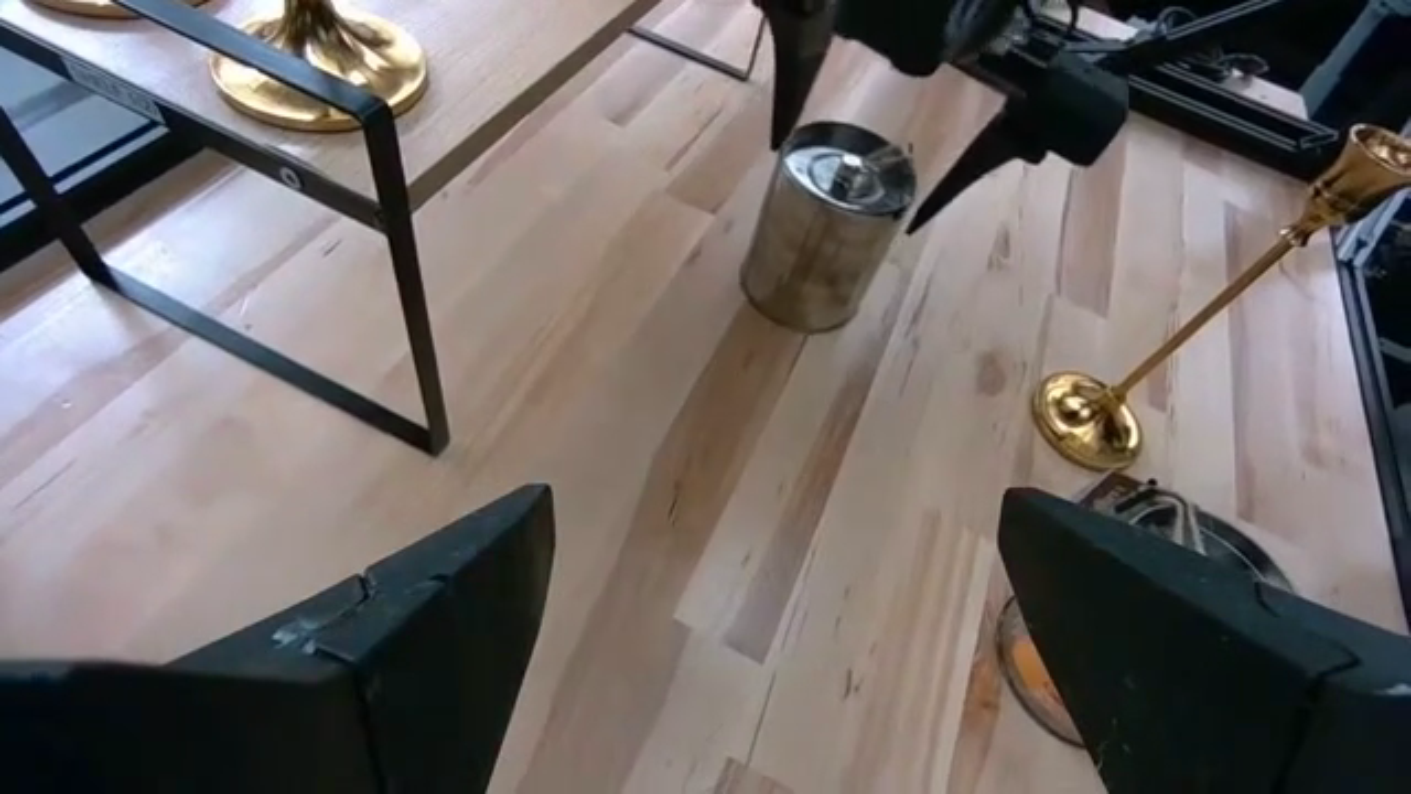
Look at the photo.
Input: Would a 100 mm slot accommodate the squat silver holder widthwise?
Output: yes
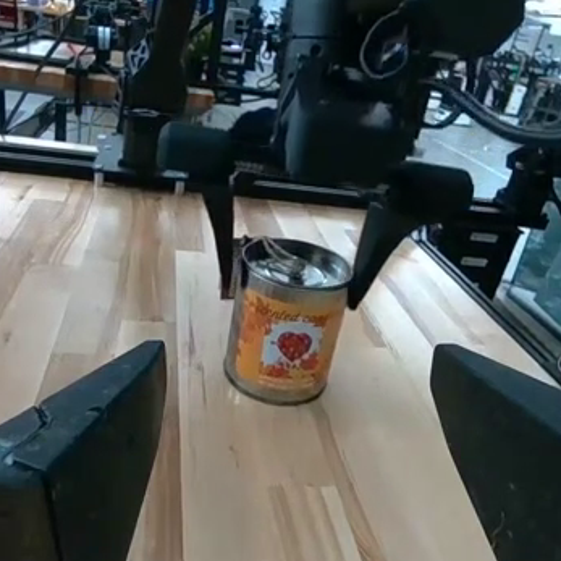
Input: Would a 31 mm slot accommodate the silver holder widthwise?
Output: no
